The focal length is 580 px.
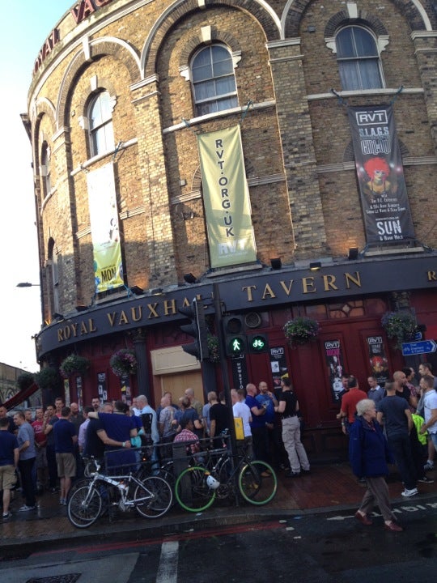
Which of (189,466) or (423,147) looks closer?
(189,466)

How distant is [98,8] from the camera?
17.1 m

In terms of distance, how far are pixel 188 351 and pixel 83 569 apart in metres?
3.65

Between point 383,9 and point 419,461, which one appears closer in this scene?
point 419,461

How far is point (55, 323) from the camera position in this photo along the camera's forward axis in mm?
17438

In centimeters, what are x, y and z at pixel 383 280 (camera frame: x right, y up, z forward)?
(388, 26, 1360)

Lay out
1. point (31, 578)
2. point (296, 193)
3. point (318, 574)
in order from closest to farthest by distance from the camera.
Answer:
1. point (318, 574)
2. point (31, 578)
3. point (296, 193)

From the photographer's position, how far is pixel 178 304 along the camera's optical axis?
1450cm

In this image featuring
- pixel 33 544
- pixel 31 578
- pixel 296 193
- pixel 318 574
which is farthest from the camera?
pixel 296 193

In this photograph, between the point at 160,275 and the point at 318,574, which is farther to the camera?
the point at 160,275

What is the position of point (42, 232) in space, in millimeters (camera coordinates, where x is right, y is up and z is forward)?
(-6516, 2172, 21484)

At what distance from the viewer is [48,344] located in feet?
58.4

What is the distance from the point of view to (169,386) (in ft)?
49.7

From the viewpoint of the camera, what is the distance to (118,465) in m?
8.87

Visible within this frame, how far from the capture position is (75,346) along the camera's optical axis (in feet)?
55.7

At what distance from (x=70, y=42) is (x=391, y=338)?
13.0 m

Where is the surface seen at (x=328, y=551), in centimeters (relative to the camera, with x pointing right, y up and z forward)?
(116, -271, 607)

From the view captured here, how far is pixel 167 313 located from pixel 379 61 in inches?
343

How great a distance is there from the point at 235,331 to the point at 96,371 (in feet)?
27.9

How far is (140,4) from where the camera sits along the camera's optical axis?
53.7 ft

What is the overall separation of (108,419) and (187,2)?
12.0 metres

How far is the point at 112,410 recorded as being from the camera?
11.6 metres

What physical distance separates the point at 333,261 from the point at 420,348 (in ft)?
10.4
